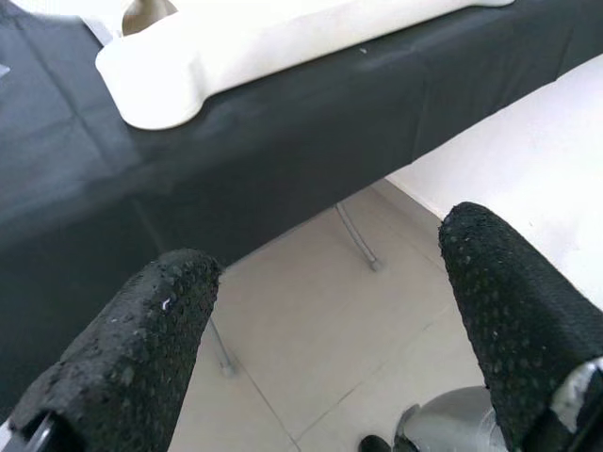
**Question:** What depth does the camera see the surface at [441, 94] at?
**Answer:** 35.8 cm

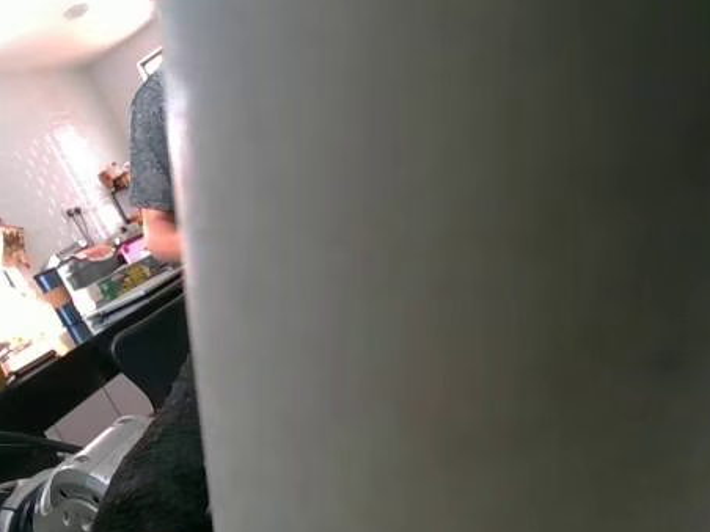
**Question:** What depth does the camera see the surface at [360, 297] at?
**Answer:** 4.1 cm

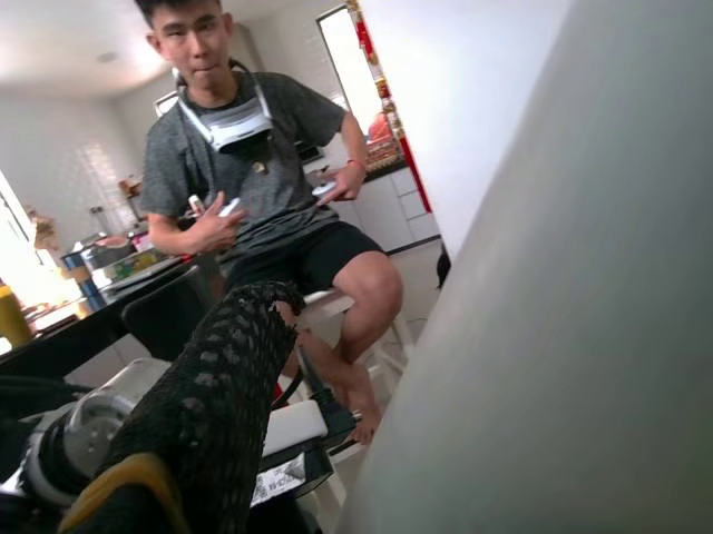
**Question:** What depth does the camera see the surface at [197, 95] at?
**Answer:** 108.4 cm

